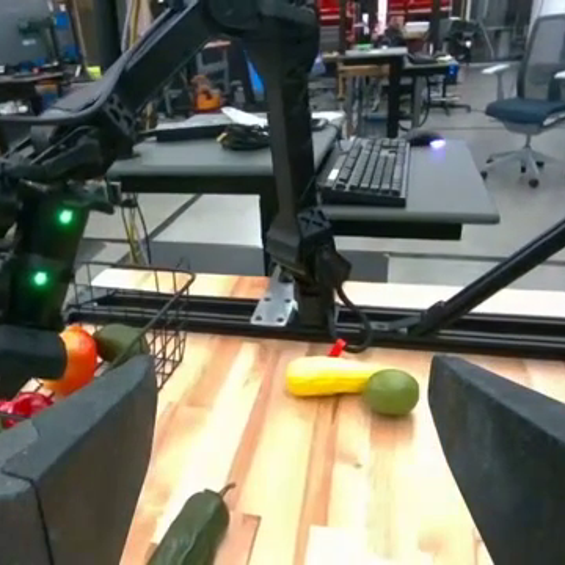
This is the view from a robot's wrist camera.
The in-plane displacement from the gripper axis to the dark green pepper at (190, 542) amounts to 5.6 cm to the left and 26.5 cm down.
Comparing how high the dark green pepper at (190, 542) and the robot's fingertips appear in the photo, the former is lower.
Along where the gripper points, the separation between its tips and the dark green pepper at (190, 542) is 20.5 cm.
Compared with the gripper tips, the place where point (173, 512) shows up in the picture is lower.
